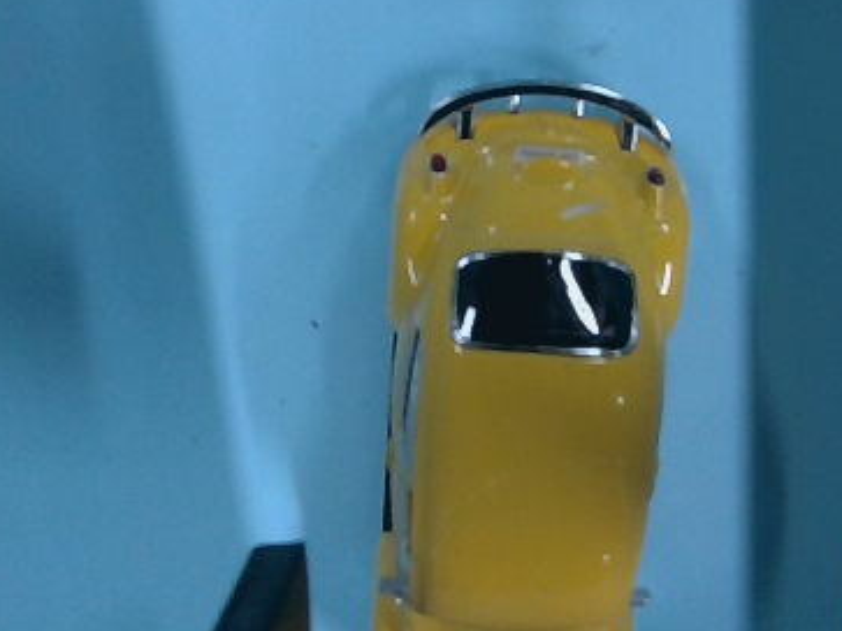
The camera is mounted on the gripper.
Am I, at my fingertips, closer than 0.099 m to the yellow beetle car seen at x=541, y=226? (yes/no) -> yes
